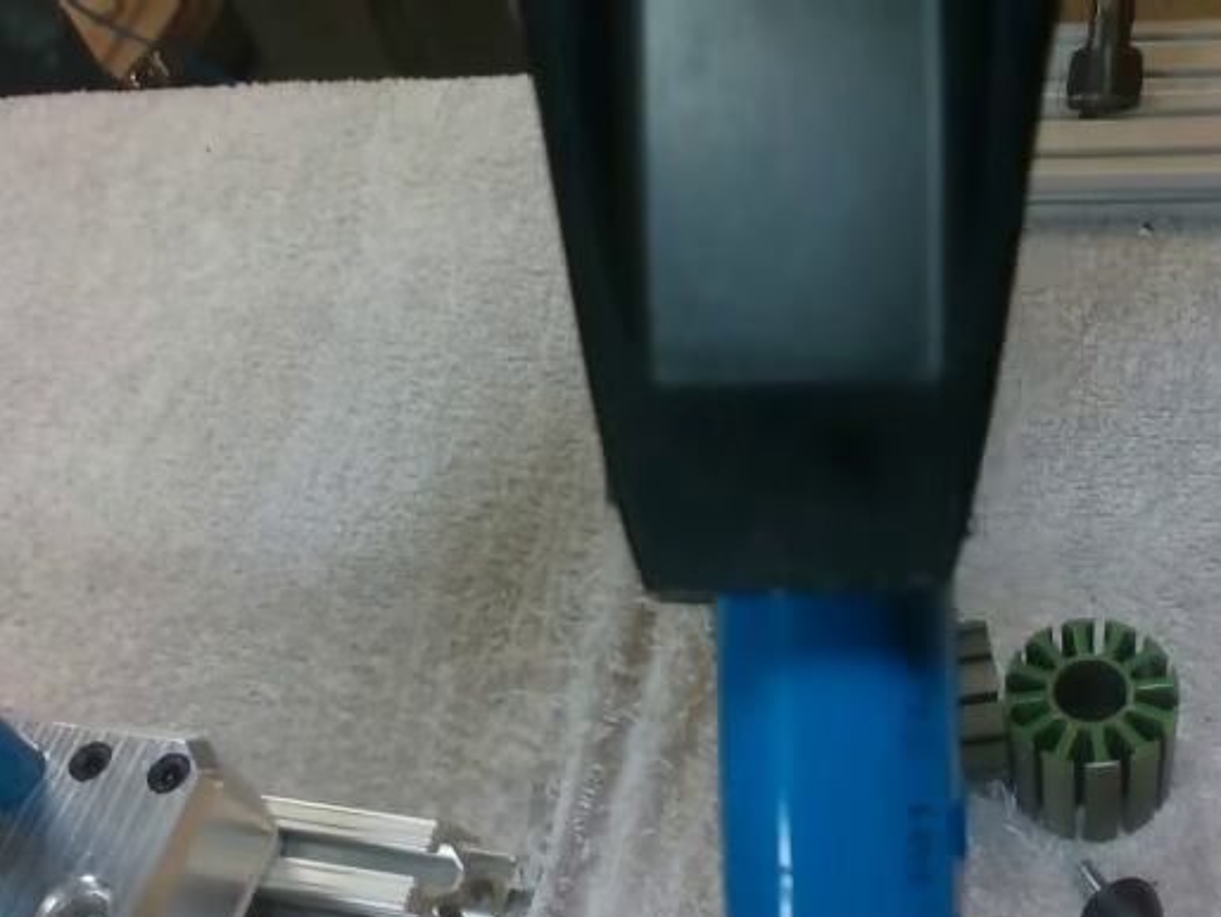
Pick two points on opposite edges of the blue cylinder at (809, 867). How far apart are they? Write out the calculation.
True span ≈ 1.8 cm
Opposite edges: (725, 869), (957, 865)
Span in pixels = sqrt((957 - 725)^2 + (869 - 865)^2) = 232 px
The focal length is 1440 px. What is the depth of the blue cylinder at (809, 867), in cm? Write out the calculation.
Depth = focal length * true span / span in pixels = 1440 * 1.8 / 232 = 11.2 cm
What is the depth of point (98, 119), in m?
0.602
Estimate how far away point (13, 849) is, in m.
0.335
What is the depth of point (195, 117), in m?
0.591
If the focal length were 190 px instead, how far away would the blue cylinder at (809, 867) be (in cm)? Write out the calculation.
Depth = focal length * true span / span in pixels = 190 * 1.8 / 232 = 1.5 cm
